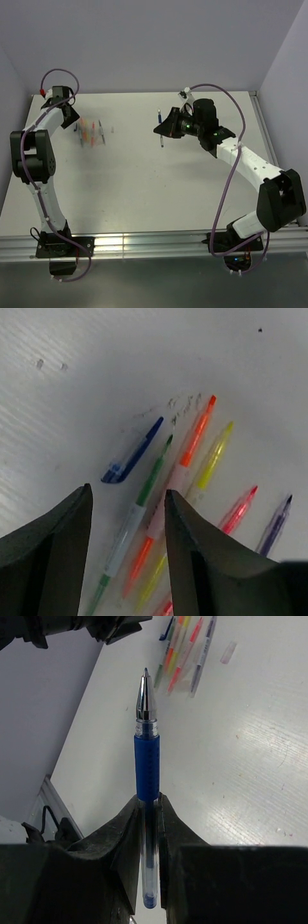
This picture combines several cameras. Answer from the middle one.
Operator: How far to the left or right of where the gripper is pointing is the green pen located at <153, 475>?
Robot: Close to 1.3 cm to the right.
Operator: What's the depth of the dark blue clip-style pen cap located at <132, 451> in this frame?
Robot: Depth: 20.1 cm.
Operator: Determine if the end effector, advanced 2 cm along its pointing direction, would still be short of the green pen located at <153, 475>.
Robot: yep
